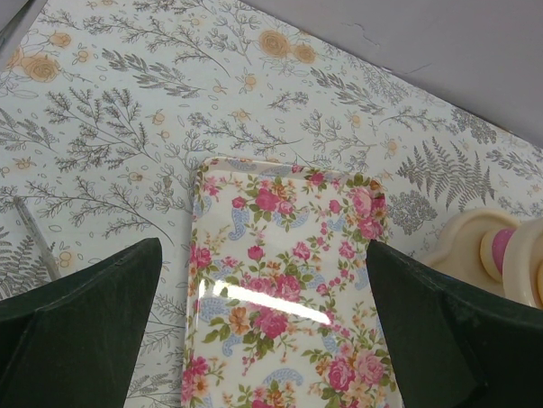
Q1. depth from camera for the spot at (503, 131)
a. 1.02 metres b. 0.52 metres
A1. b.

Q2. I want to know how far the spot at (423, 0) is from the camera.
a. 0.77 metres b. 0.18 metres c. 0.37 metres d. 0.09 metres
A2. c.

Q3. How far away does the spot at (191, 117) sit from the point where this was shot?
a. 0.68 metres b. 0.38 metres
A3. b.

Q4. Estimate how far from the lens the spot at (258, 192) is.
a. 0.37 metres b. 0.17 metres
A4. a.

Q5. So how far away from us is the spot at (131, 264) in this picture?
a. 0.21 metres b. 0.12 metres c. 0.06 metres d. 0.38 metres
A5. b.

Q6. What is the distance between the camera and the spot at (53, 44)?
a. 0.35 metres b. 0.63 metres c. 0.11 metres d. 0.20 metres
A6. a.

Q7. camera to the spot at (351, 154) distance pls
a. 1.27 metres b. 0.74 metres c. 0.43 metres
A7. c.

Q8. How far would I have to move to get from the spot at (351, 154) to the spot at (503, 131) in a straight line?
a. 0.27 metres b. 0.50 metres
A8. a.

